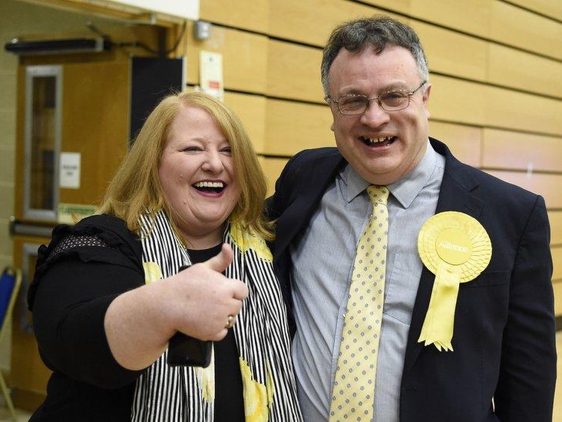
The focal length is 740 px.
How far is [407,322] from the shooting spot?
166 cm

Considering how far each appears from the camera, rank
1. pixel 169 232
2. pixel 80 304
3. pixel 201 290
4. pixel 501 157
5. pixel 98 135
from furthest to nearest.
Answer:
pixel 501 157
pixel 98 135
pixel 169 232
pixel 80 304
pixel 201 290

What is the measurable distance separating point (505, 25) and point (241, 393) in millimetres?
5651

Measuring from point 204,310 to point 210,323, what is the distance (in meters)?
0.02

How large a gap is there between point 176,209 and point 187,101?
0.86ft

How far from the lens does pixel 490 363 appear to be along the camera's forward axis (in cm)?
164

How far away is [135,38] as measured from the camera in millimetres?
3988

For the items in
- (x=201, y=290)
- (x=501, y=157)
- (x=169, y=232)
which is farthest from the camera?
(x=501, y=157)

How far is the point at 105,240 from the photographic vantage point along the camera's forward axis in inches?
57.1

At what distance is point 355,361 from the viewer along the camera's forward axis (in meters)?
1.64

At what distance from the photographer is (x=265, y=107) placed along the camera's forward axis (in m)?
4.42

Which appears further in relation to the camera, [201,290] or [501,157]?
[501,157]

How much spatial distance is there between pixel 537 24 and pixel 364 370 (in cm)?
600

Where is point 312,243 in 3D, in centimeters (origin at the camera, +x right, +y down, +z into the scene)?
(8, 8, 187)

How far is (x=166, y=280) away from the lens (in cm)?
105

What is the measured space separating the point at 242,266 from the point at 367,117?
1.48ft

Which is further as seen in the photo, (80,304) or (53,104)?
(53,104)

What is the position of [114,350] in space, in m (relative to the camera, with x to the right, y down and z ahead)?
(-0.24, 0.20, 1.10)

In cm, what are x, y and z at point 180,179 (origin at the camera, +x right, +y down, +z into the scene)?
(-23, -7, 169)

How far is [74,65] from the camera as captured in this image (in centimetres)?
426

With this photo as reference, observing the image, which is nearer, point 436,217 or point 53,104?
point 436,217

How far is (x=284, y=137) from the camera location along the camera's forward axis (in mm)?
4629

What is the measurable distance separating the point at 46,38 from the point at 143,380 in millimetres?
3506
